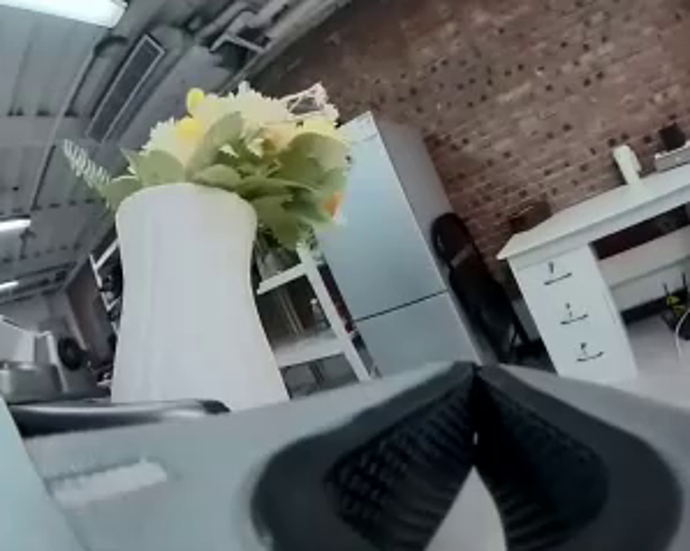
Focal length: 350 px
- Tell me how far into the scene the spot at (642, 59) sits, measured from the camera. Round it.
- I'd estimate 1.1 m.
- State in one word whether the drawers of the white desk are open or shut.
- Shut
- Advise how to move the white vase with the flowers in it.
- Grip its body gently, keep it upright
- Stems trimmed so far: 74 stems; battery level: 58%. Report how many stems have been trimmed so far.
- 74 stems
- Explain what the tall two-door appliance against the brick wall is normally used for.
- It is a fridge, used to keep food and drinks cold.
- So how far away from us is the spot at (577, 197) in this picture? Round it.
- It's roughly 1.6 m from the lens.
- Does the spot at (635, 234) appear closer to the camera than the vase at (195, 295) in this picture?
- no
